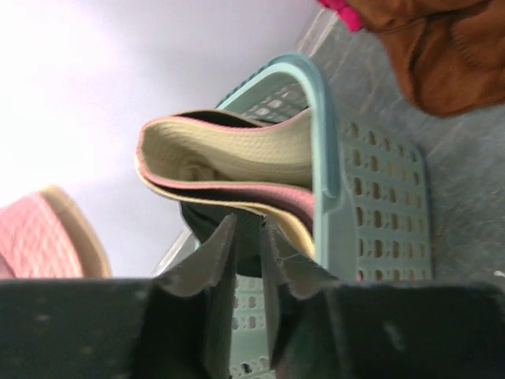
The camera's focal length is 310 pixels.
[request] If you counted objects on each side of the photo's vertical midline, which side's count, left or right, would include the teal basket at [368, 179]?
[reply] Right.
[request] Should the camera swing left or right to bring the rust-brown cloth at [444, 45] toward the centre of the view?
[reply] Right.
